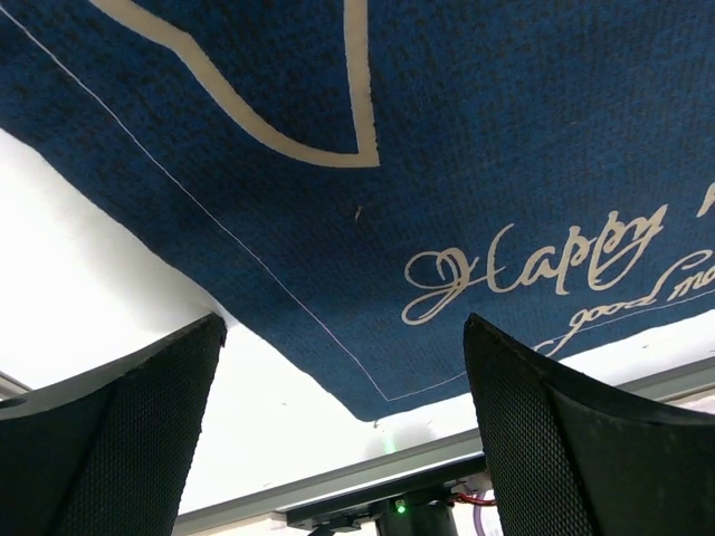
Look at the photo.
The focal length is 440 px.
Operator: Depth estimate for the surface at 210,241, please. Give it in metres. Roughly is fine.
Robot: It's roughly 0.11 m from the lens.
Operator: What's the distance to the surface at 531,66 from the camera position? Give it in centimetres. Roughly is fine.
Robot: The camera is 9 cm from the surface at 531,66.
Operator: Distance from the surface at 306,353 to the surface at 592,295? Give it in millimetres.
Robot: I get 109 mm.
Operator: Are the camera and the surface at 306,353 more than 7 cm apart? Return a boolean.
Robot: True
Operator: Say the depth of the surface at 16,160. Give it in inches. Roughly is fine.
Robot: It's about 4 in away.
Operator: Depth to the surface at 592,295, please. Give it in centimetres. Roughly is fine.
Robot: Estimated at 16 cm.
